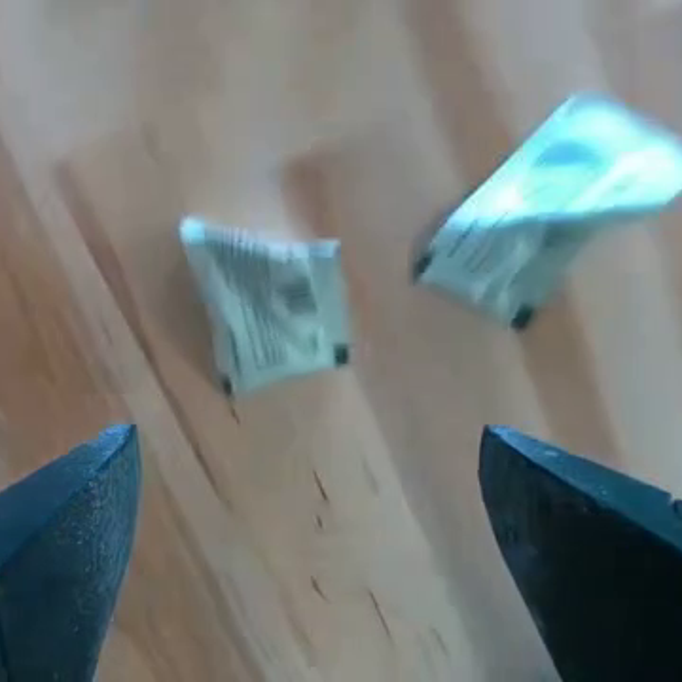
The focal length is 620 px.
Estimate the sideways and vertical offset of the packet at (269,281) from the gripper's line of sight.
Left by 0.008 metres, up by 0.020 metres.
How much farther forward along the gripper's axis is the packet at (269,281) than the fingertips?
0.039 metres.
